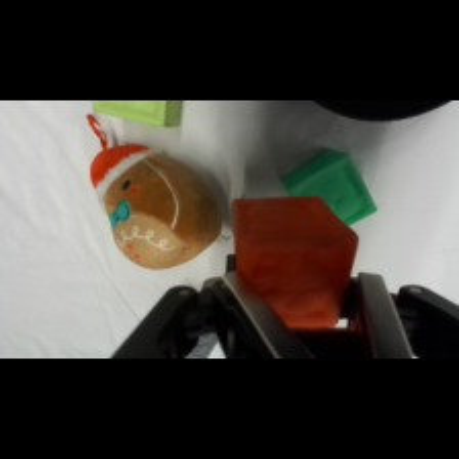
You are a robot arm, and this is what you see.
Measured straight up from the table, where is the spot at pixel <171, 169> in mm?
57

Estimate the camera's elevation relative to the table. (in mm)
256

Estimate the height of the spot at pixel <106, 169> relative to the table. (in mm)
50

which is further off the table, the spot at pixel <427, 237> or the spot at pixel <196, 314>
spot at pixel <196, 314>

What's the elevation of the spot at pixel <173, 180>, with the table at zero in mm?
67

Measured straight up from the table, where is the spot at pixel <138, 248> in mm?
88

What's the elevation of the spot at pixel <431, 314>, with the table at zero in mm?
171

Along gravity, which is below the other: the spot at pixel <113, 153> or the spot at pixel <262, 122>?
spot at pixel <262, 122>

